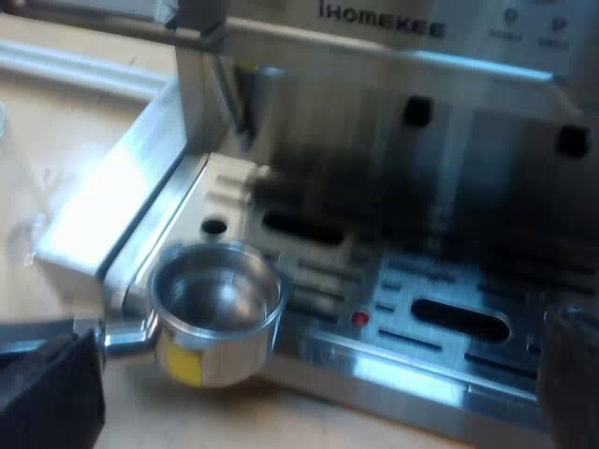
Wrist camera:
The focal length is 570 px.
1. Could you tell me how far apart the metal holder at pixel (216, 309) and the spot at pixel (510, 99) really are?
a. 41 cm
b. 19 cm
b
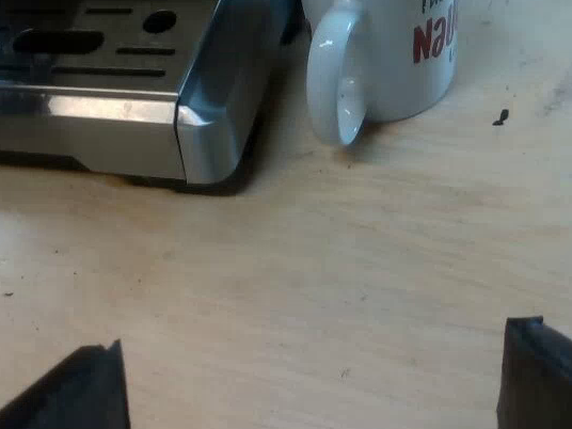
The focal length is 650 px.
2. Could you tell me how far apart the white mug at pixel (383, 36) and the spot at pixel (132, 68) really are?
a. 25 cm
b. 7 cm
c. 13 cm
c
